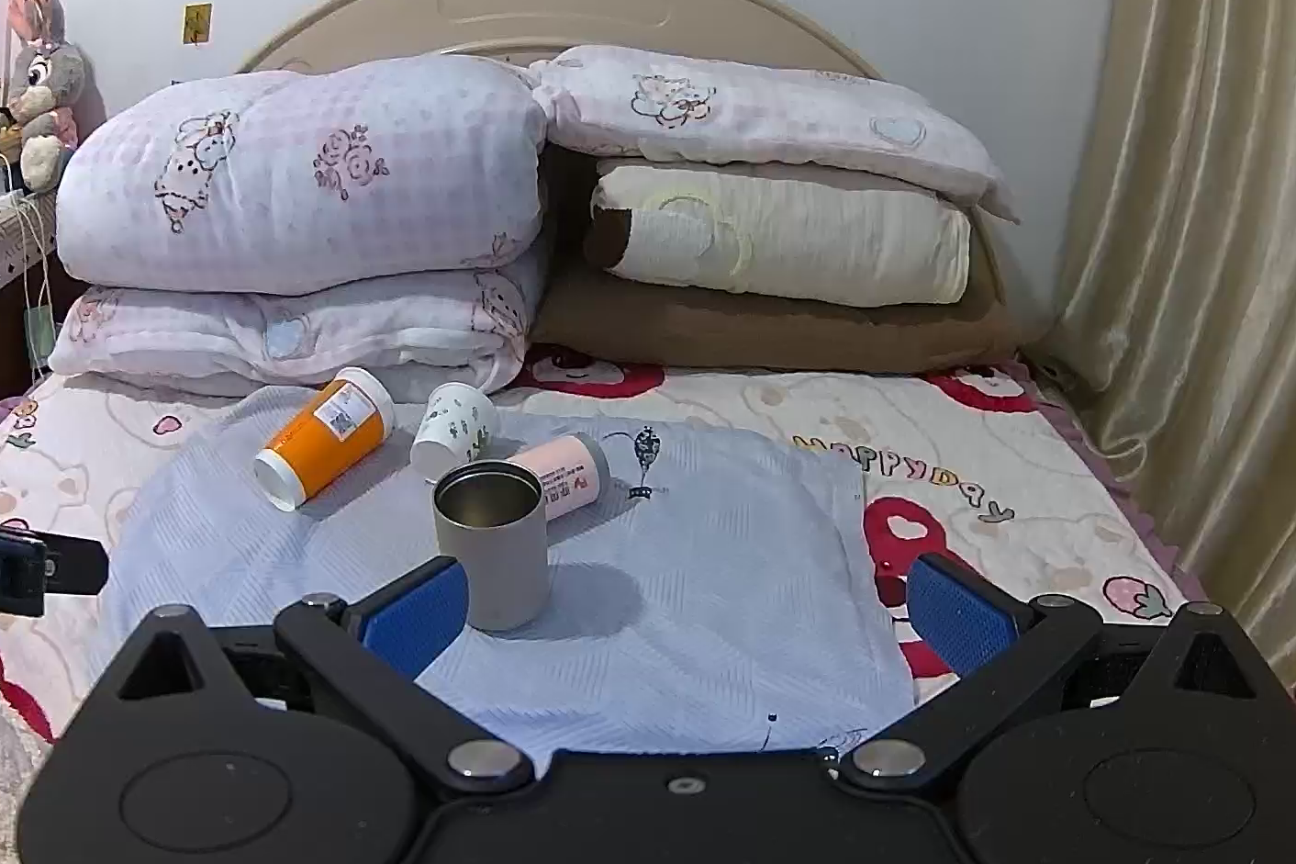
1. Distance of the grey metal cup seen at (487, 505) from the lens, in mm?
It's about 469mm away.
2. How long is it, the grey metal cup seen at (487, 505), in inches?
Best guess, 4.8in.
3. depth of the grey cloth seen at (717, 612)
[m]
Looks like 0.508m.
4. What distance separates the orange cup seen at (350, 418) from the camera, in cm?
57.9cm or so.
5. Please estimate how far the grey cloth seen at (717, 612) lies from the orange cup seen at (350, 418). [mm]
The distance is about 370mm.
